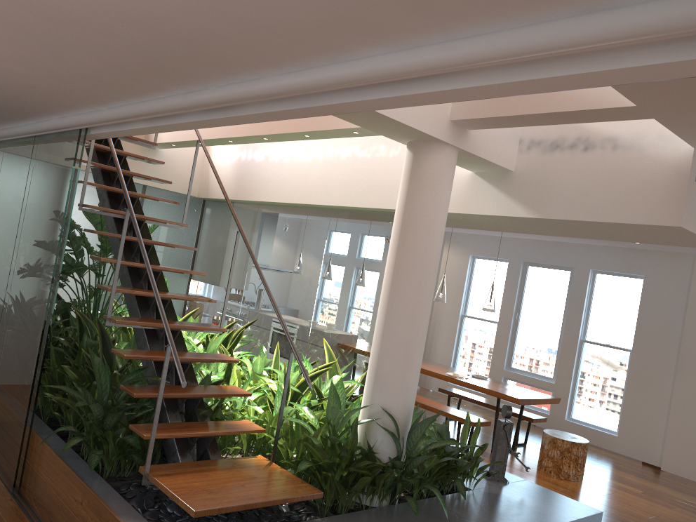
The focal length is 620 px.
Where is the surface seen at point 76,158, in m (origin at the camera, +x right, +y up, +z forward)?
(-1.69, 0.63, 3.85)

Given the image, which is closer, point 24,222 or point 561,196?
point 561,196

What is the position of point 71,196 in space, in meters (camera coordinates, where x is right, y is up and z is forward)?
(-1.73, 0.41, 3.88)

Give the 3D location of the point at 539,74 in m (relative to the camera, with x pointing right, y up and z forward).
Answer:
(0.49, 0.47, 1.58)

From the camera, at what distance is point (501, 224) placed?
476 centimetres

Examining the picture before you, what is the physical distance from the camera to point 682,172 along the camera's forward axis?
11.4 feet

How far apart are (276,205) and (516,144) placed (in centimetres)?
292

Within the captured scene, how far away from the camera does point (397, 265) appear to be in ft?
12.5

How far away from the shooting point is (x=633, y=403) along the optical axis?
8050mm

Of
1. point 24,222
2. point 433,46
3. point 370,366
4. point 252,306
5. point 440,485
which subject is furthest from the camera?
point 252,306

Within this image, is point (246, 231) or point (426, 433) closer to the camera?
point (426, 433)

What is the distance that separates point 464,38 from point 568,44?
291 mm

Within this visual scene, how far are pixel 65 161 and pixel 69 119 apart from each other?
0.36m

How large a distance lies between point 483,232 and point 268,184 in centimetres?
320

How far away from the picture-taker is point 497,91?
5.70ft

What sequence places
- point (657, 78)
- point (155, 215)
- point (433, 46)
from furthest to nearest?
point (155, 215) > point (433, 46) > point (657, 78)

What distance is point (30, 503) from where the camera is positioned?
12.3 feet

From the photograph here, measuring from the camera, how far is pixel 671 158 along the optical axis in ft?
11.6

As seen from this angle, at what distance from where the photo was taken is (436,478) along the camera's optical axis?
4.00m

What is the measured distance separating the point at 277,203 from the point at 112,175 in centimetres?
183

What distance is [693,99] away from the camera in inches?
107

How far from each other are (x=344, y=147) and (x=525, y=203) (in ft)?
6.47

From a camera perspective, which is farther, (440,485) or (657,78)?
(440,485)
